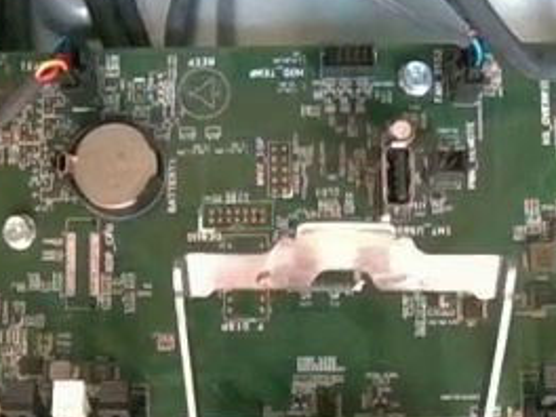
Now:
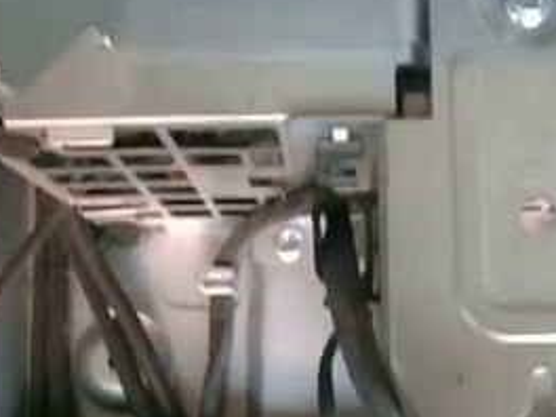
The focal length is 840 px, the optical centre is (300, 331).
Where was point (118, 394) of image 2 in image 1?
[81, 16]
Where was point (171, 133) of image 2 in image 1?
out of view
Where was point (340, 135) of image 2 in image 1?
out of view
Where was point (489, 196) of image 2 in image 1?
out of view
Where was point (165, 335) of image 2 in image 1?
out of view
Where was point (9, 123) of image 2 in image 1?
out of view
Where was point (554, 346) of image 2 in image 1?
out of view
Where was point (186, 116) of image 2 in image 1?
out of view
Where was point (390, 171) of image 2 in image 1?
out of view
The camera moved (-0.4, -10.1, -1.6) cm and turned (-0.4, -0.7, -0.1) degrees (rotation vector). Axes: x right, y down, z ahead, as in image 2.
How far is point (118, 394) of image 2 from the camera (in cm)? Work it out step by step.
In image 1: (81, 16)
Lens distortion: small
With the camera's turn undone = (81, 16) rotated by (0.4, 0.7, 0.1) degrees = (92, 10)
Parallax in y = 10 - 394 = -384 px
Pixels from centre = 10 - 331 = -321 px
Depth = (focal length · move down - pixels from centre · move ahead) / parallax = (840 · (-10.1) - (-321) · (-1.6)) / (-384) = (-8484 - 513.6) / (-384) = -8997.6 / (-384) = 23.4 cm
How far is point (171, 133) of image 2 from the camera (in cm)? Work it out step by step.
In image 1: out of view, so can't triangulate
Depth by eye ≈ 15.0 cm
